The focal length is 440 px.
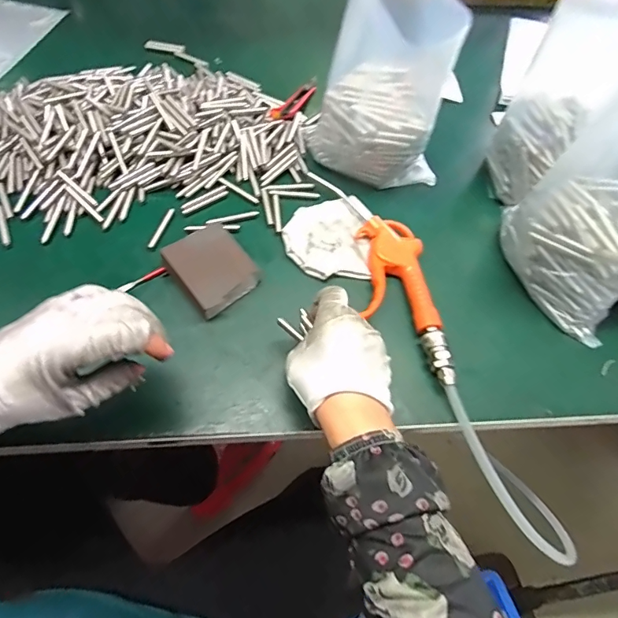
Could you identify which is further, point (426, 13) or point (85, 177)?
point (85, 177)

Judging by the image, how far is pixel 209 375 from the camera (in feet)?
1.29

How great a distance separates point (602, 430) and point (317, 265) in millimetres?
1119

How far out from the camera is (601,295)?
43.1 centimetres

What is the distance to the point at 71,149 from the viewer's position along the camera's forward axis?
490 mm

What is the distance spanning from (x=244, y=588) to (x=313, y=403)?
29.4 centimetres

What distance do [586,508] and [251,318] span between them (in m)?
1.17

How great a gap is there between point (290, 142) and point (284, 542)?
482 mm

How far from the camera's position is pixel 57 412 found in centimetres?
27.1

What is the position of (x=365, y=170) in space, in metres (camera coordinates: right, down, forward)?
(0.065, -0.165, 0.515)

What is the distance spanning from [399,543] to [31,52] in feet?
2.62

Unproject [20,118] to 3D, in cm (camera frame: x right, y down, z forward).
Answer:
(-35.1, -23.2, 49.8)

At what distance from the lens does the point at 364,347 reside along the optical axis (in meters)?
0.35

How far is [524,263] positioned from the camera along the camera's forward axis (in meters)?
0.46

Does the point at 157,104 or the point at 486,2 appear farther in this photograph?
the point at 486,2

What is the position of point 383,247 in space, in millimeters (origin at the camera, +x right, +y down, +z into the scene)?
(77, -67, 472)

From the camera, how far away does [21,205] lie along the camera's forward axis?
0.47 meters

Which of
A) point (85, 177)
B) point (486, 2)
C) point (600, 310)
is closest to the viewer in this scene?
point (600, 310)

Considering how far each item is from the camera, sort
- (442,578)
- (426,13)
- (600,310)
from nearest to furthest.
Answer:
(442,578) < (426,13) < (600,310)

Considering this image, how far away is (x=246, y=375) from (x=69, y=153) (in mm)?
347

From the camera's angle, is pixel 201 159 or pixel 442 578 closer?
pixel 442 578

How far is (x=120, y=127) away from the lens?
50.6cm

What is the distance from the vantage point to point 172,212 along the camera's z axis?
486mm
